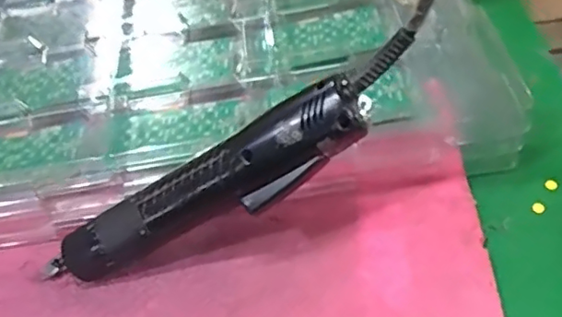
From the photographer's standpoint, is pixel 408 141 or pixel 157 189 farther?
pixel 408 141

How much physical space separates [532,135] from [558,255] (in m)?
0.086

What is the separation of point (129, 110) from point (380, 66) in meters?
0.193

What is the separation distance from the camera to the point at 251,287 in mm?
353

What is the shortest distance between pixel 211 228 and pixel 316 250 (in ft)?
0.226

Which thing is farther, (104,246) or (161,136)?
(161,136)

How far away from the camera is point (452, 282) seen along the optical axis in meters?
0.337

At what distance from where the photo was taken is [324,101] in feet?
0.993

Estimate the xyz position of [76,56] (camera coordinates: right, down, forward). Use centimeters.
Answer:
(-16.1, -8.0, 46.5)

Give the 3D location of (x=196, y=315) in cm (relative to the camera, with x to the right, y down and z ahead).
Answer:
(-5.0, 9.2, 34.5)

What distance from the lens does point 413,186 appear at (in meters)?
0.379

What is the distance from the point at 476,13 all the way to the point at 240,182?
21.6 cm

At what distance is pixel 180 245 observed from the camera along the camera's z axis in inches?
14.61

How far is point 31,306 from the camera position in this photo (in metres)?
0.362

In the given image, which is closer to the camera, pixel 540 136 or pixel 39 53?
pixel 540 136

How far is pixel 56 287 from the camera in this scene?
369mm

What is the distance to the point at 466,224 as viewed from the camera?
1.178 feet

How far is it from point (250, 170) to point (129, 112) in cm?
13.6

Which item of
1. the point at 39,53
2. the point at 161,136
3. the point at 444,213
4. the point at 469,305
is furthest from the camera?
the point at 39,53

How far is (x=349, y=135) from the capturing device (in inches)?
12.05

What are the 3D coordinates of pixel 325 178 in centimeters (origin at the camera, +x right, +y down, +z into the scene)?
(2.9, 1.3, 38.5)

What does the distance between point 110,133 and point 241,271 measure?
13.7 centimetres

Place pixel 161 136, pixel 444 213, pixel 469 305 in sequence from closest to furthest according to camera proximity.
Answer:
pixel 469 305 < pixel 444 213 < pixel 161 136
